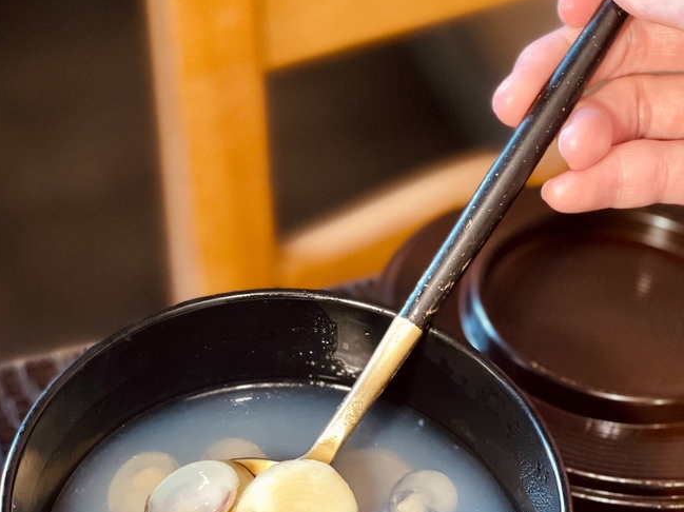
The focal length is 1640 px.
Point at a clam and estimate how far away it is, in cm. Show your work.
Pixel: (298, 499)
Endpoints: (240, 496), (356, 503)
Apparent span = sqrt((356 - 240)^2 + (503 - 496)^2) = 116 px
True span ≈ 2.9 cm
Distance from the camera = focal length * true span / apparent span = 1640 * 2.9 / 116 = 41.0 cm
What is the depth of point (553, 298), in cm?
52.6
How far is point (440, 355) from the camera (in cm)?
43.0
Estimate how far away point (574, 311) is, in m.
0.521
